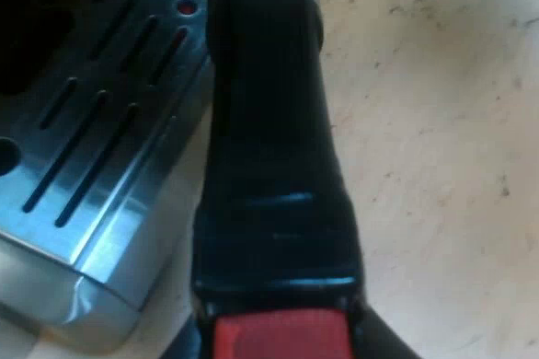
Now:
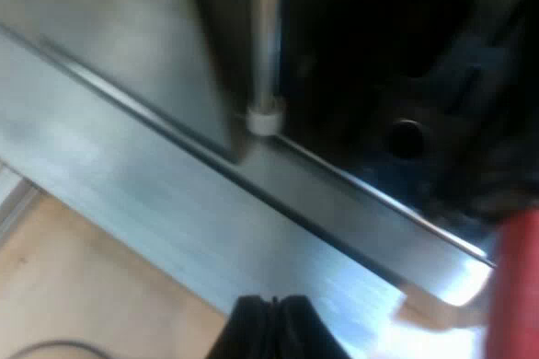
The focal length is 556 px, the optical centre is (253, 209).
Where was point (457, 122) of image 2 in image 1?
[52, 135]
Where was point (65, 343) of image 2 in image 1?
out of view
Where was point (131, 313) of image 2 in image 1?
out of view
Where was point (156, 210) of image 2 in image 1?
out of view
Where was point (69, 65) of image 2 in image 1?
out of view
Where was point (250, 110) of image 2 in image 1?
out of view
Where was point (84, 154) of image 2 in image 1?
out of view
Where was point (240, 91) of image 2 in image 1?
out of view
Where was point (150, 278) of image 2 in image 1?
out of view
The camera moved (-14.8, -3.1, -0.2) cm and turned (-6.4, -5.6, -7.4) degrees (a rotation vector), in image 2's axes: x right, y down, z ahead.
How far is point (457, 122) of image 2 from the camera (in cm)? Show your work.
In image 1: (52, 135)
Lens distortion: small
Corrected for the turn = (52, 135) rotated by (6.4, 5.6, 7.4) degrees = (122, 52)
Shift in x = 122 − 457 = -335 px
Pixels from centre = 122 − 253 = -131 px
Depth = (focal length × move right − pixels from centre × move ahead) / shift = (556 × (-14.8) − (-131) × (-0.2)) / (-335) = (-8228.8 − 26.2) / (-335) = -8255 / (-335) = 24.6 cm
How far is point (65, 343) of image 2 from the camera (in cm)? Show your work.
In image 1: out of view, so can't triangulate
Depth by eye ≈ 28.3 cm
